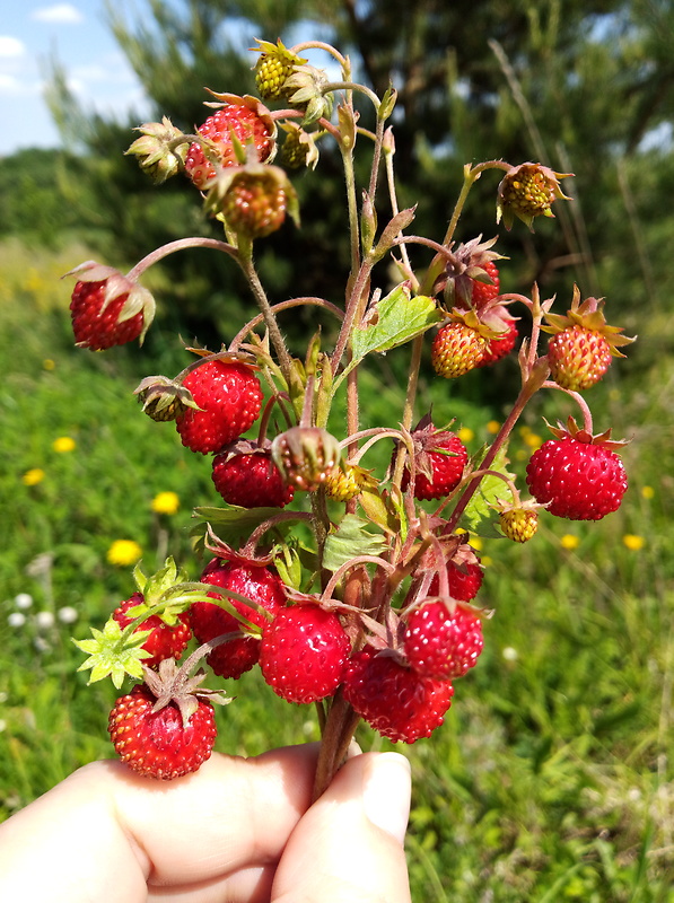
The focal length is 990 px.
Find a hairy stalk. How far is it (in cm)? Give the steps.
Location: (501, 437)
Edges: (447, 529), (546, 360)
Size in pixels = √((546 − 447)² + (529 − 360)²) = 196 px
True size ≈ 2.9 cm
Depth = focal length × true size ÷ size in pixels = 990 × 2.9 ÷ 196 = 14.6 cm
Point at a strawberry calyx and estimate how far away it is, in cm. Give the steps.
Location: (588, 322)
Edges: (546, 313), (633, 340)
Size in pixels = √((633 − 546)² + (340 − 313)²) = 91 px
True size ≈ 1.3 cm
Depth = focal length × true size ÷ size in pixels = 990 × 1.3 ÷ 91 = 14.1 cm
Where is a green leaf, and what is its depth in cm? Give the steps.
Location: (236, 522)
Edges: (192, 529), (304, 516)
Size in pixels = √((304 − 192)² + (529 − 516)²) = 113 px
True size ≈ 1.8 cm
Depth = focal length × true size ÷ size in pixels = 990 × 1.8 ÷ 113 = 15.8 cm
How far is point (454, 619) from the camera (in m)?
0.13
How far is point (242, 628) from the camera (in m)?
0.16
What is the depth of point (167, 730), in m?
0.15
